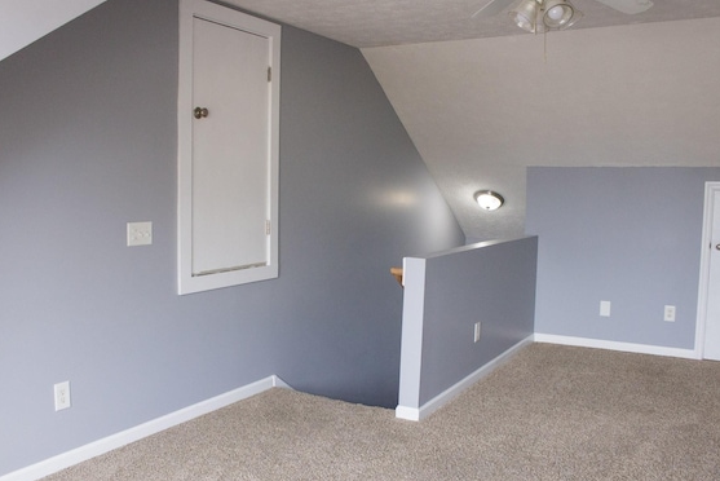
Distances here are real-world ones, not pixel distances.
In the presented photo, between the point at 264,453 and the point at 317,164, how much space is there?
1934 mm

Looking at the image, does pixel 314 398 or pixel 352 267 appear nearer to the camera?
pixel 314 398

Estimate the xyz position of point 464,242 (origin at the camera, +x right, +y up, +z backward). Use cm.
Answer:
(100, -2, -670)

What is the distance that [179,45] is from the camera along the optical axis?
3313 millimetres

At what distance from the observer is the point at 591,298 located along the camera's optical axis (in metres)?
5.21

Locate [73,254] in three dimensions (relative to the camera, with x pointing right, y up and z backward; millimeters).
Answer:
(-1184, -56, -2888)

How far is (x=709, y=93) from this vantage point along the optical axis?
4152mm

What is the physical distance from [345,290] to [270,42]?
173 cm

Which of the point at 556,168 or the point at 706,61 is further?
the point at 556,168

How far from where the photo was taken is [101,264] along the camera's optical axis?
301 centimetres

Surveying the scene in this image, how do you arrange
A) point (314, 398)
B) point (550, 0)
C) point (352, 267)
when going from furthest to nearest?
point (352, 267) → point (314, 398) → point (550, 0)

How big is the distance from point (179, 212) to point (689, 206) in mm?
3493

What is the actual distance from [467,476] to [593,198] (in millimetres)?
2911

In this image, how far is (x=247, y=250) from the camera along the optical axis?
3.82 metres

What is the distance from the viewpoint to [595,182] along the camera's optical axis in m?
5.17

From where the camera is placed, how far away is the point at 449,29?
400 cm

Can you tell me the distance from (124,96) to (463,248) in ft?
6.49

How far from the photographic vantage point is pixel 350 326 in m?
4.87

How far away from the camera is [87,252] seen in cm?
295

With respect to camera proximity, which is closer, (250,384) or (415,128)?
(250,384)

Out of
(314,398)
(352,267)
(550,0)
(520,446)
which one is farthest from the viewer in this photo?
(352,267)

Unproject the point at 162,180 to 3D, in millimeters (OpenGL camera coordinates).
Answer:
(-922, 280, -3270)

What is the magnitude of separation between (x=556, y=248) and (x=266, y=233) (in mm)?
2420
